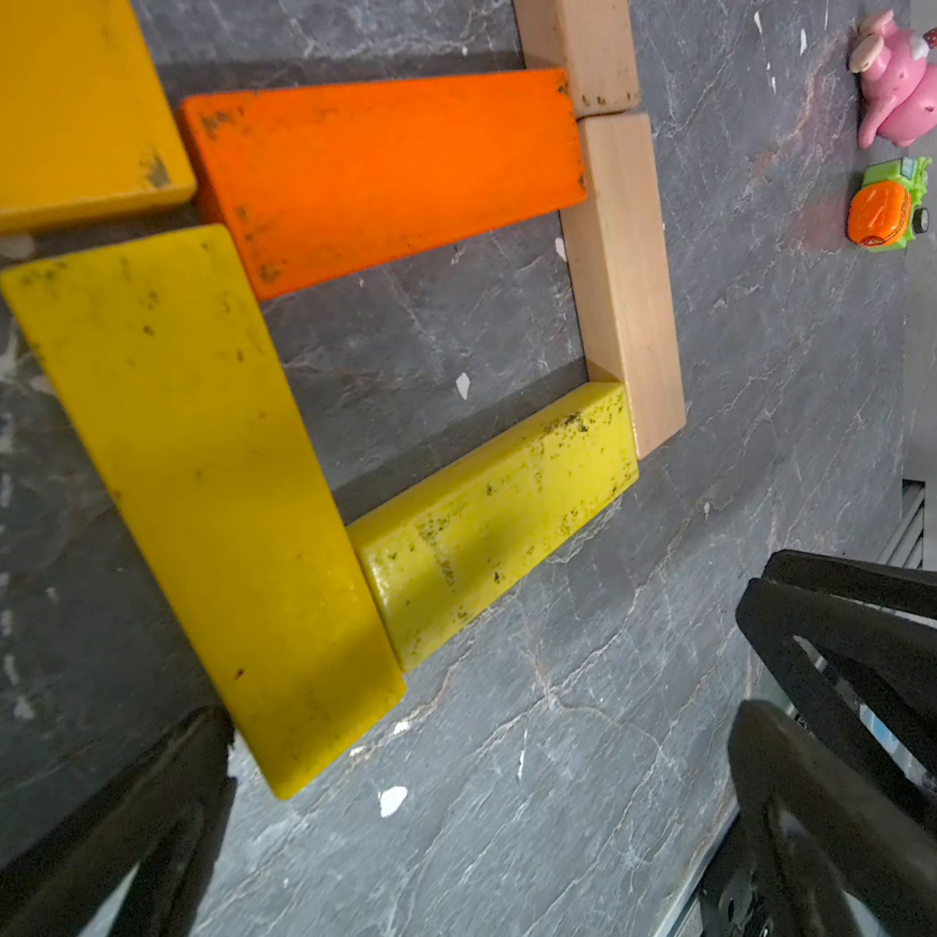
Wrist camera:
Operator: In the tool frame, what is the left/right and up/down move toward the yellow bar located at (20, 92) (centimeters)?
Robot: left 5.8 centimeters, up 9.6 centimeters
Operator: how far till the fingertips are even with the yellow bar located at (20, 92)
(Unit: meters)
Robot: around 0.014 meters
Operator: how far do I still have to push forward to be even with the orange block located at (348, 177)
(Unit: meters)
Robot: around 0.042 meters
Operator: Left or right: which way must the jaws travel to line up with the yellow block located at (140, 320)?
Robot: left
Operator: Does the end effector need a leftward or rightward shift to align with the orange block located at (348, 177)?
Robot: left
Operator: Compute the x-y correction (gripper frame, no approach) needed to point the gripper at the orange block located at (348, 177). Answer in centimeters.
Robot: left 2.4 centimeters, up 8.6 centimeters
